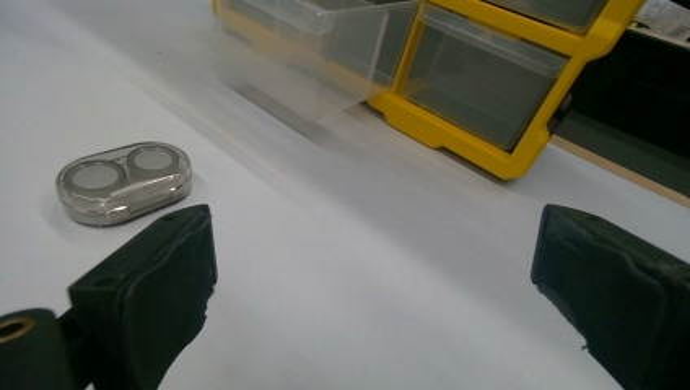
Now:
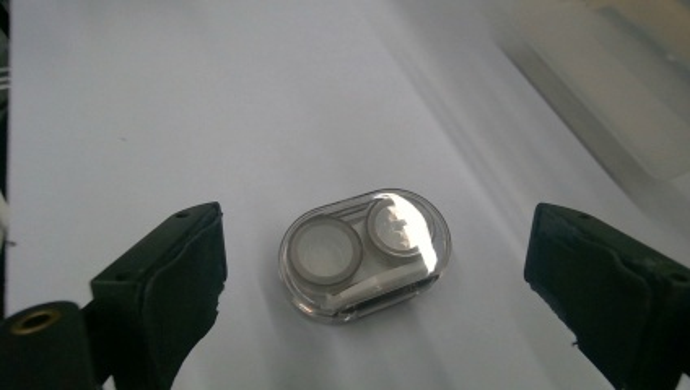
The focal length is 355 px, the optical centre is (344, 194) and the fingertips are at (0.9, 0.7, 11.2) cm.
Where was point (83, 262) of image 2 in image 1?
out of view
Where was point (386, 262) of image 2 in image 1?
[144, 176]
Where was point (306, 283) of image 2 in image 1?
[80, 191]
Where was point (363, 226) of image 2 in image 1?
[125, 162]
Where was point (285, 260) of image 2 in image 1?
[62, 185]
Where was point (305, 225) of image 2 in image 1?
[77, 166]
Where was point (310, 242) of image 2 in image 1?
[82, 175]
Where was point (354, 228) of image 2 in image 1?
[119, 163]
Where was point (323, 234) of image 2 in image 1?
[92, 169]
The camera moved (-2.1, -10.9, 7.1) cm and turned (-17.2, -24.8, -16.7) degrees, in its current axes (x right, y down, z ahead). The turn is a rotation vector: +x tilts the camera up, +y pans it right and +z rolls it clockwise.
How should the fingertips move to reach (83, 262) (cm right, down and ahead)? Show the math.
In image 1: out of view, so can't triangulate
Depth by eye ≈ 13.2 cm
Right of the camera = (x − centre x) × depth ÷ focal length = (83 − 344) × 13.2 ÷ 355 = -9.7 cm
Down from the camera = (y − centre y) × depth ÷ focal length = (262 − 194) × 13.2 ÷ 355 = 2.5 cm
From the fingertips = (right, down, depth) − fingertips = (-9.7, 2.5, 13.2) − (0.9, 0.7, 11.2) = (-10.6, 1.8, 2.0) cm
Between the fingers? no
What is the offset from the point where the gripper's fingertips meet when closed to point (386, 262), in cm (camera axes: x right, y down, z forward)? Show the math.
In image 1: (144, 176)
Lens distortion: small
Corrected for the turn = (144, 176) rotated by (17.2, 24.8, 16.7) degrees = (334, 40)
Disparity in y = 40 − 262 = -222 px
Pixels from centre = 40 − 194 = -154 px
Depth = (focal length × move down − pixels from centre × move ahead) ÷ disparity = (355 × (-10.9) − (-154) × 7.1) ÷ (-222) = (-3869.5 − (-1093.4)) ÷ (-222) = -2776.1 ÷ (-222) = 12.5 cm
Right of the camera = (x − centre x) × depth ÷ focal length = (386 − 344) × 12.5 ÷ 355 = 1.5 cm
Down from the camera = (y − centre y) × depth ÷ focal length = (262 − 194) × 12.5 ÷ 355 = 2.4 cm
From the fingertips = (right, down, depth) − fingertips = (1.5, 2.4, 12.5) − (0.9, 0.7, 11.2) = (0.6, 1.7, 1.3) cm
Between the fingers? no
